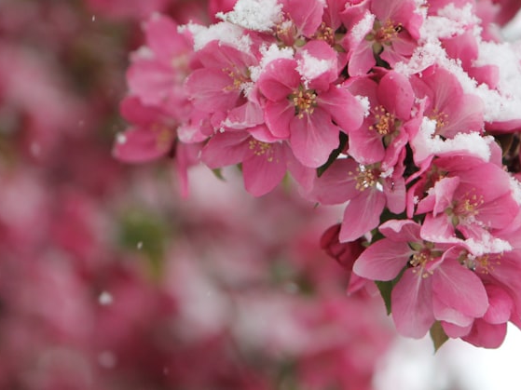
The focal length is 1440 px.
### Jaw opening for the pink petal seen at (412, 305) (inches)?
0.5 in

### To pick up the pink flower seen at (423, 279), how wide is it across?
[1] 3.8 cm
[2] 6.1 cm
[1]

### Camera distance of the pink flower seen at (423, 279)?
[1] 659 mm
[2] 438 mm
[2]

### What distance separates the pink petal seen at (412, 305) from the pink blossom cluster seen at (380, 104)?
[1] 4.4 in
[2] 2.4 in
[2]

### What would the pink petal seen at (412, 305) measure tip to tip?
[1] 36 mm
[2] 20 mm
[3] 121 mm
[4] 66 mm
[2]

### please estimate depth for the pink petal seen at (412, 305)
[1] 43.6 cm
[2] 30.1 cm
[1]

